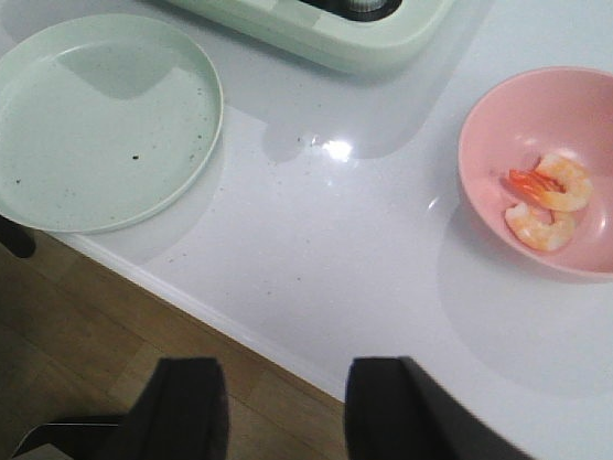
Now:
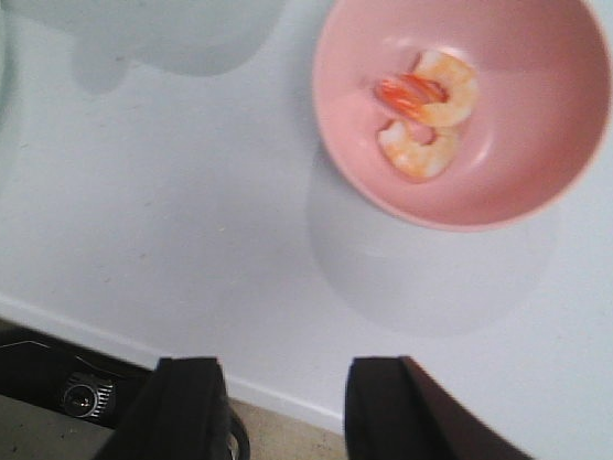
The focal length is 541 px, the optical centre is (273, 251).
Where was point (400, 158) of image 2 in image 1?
[524, 231]
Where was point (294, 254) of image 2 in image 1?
[422, 298]
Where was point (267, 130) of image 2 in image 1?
[408, 201]
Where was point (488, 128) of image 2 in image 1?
[602, 218]
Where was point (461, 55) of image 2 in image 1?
[577, 159]
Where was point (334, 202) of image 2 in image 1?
[460, 262]
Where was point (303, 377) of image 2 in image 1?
hidden
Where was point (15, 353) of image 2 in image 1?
[106, 431]
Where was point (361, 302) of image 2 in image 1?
[479, 348]
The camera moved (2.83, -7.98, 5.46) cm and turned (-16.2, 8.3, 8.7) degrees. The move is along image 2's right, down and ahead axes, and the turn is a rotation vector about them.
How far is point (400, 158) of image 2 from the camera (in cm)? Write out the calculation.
Match in image 1: (524, 231)
Lens distortion: small
With the camera's turn undone = (524, 231) rotated by (16.2, -8.3, -8.7) degrees = (428, 45)
Disparity in y = 45 − 158 = -113 px
Pixels from centre = 45 − 251 = -206 px
Depth = (focal length × move down − pixels from centre × move ahead) / disparity = (541 × (-7.98) − (-206) × 5.46) / (-113) = (-4317.18 − (-1124.76)) / (-113) = -3192.42 / (-113) = 28.3 cm
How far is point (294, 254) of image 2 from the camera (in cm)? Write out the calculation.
Match in image 1: (422, 298)
Lens distortion: small
With the camera's turn undone = (422, 298) rotated by (16.2, -8.3, -8.7) degrees = (336, 128)
Disparity in y = 128 − 254 = -126 px
Pixels from centre = 128 − 251 = -123 px
Depth = (focal length × move down − pixels from centre × move ahead) / disparity = (541 × (-7.98) − (-123) × 5.46) / (-126) = (-4317.18 − (-671.58)) / (-126) = -3645.6 / (-126) = 28.9 cm
